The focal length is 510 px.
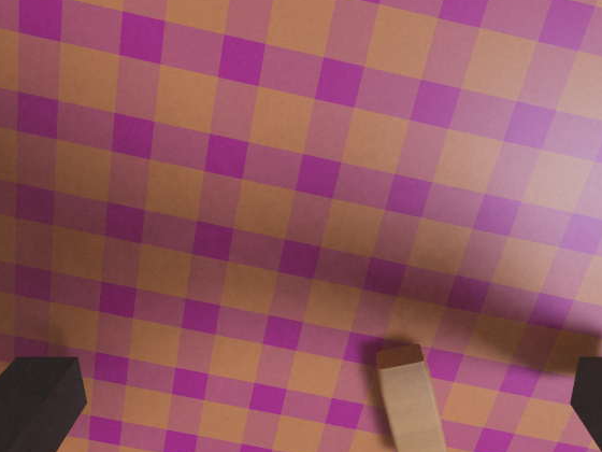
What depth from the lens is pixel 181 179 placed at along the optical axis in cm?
10.1

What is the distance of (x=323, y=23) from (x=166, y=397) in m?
0.089

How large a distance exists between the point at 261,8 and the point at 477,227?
2.32 inches

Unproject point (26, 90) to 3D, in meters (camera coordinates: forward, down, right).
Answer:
(0.097, -0.025, -0.052)

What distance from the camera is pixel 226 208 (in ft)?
0.338

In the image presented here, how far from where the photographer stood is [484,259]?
0.104 meters

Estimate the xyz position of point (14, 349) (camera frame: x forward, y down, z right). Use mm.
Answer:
(118, 28, -65)

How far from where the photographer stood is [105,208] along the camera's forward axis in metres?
0.104

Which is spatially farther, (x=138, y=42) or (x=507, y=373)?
(x=507, y=373)

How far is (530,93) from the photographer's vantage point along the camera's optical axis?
92 millimetres

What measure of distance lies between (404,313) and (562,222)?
0.037 m

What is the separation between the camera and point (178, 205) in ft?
0.339

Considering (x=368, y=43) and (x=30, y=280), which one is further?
(x=30, y=280)

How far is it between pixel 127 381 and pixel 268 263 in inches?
1.79

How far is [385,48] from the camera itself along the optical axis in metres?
0.090

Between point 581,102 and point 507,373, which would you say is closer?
point 581,102

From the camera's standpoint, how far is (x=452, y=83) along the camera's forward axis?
0.302ft
